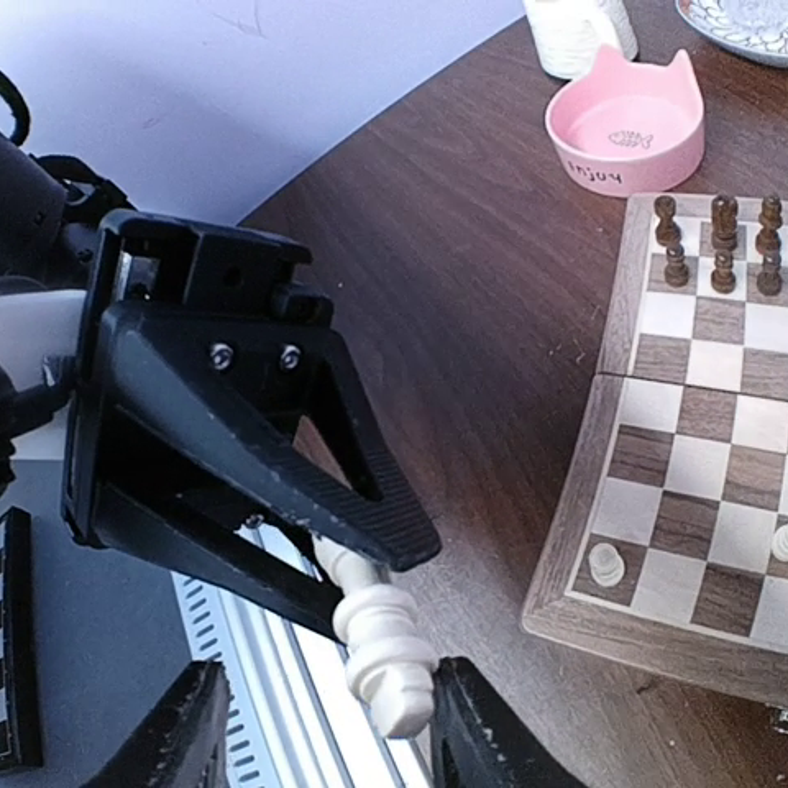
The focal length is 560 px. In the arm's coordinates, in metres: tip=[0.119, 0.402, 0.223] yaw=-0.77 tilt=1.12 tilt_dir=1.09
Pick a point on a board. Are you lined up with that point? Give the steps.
Board: pixel (708, 442)
Spot straight below the gripper: (545, 700)
Offset right in the image: about 0.112 m
Offset up in the image: about 0.102 m
Image right, in the arm's axes = (cos(yaw), sin(yaw)) = (cos(-0.77), sin(-0.77)) = (0.718, -0.696)
Image up, in the arm's axes = (-sin(yaw), cos(yaw)) = (0.696, 0.718)
Move = offset right * image right + offset up * image up = 0.112 * (0.718, -0.696) + 0.102 * (0.696, 0.718) = (0.151, -0.005) m
Goal = tip + move = (0.119, 0.402) + (0.151, -0.005) = (0.270, 0.397) m
Length of the move = sqrt(0.151^2 + (-0.005)^2) = 0.151 m
Lined up (within 0.02 m)? 0.151 >= 0.02, so no
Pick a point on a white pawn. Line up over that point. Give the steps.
White pawn: pixel (604, 562)
Spot straight below the gripper: (545, 700)
Offset right in the image: about 0.045 m
Offset up in the image: about 0.057 m
Image right, in the arm's axes = (cos(yaw), sin(yaw)) = (cos(-0.77), sin(-0.77)) = (0.718, -0.696)
Image up, in the arm's axes = (-sin(yaw), cos(yaw)) = (0.696, 0.718)
Move = offset right * image right + offset up * image up = 0.045 * (0.718, -0.696) + 0.057 * (0.696, 0.718) = (0.072, 0.010) m
Goal = tip + move = (0.119, 0.402) + (0.072, 0.010) = (0.191, 0.412) m
Length of the move = sqrt(0.072^2 + 0.010^2) = 0.073 m
Lined up before moving (within 0.02 m)? 0.073 >= 0.02, so no
